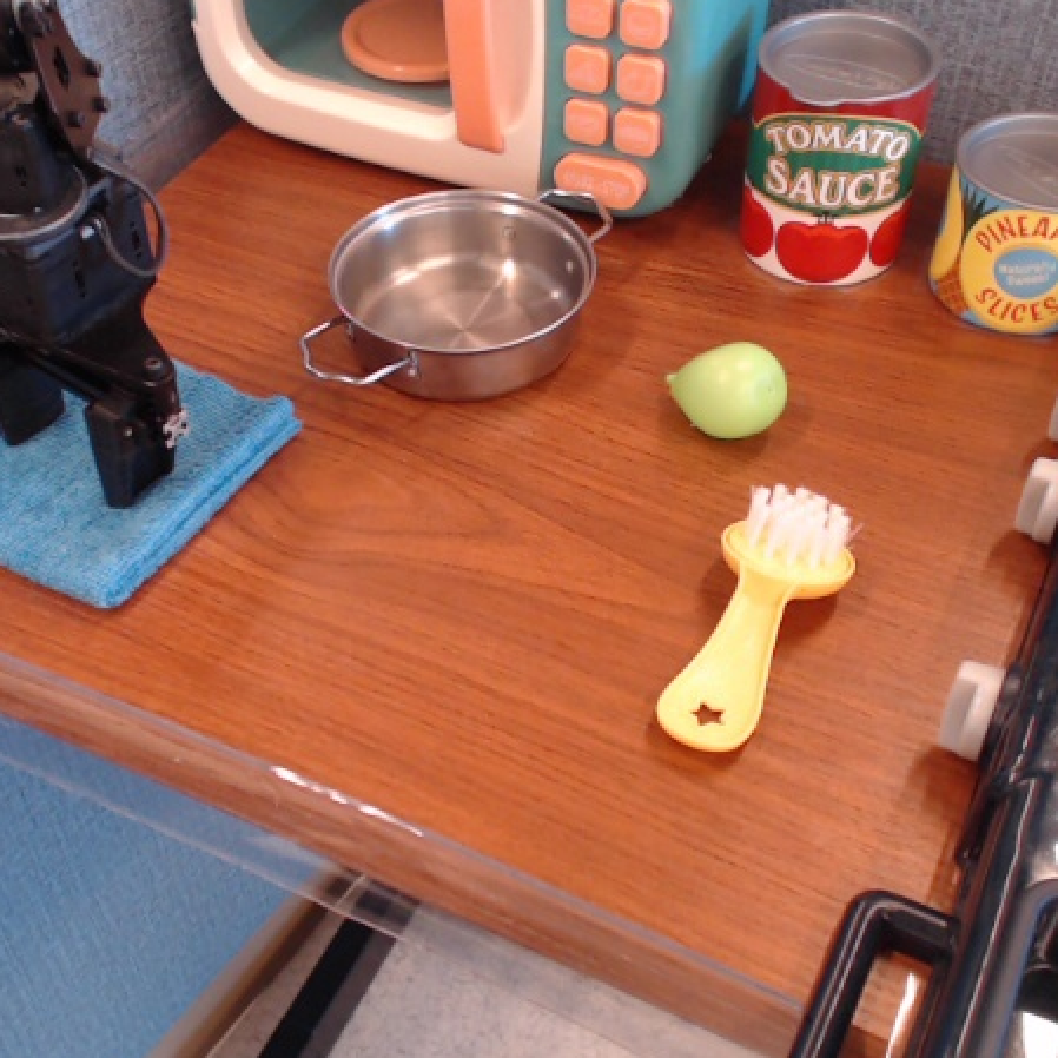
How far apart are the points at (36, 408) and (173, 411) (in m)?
0.085
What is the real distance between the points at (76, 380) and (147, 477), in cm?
4.4
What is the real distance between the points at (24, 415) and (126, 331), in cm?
7.9
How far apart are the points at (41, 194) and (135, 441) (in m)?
0.087
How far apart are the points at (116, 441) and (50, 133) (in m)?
0.098
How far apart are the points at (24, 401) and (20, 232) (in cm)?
10.6
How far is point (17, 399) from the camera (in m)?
0.505
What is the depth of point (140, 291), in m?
0.470
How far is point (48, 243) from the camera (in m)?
0.421
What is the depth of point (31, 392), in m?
0.509
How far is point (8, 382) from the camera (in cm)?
49.7
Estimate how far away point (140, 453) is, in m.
0.485
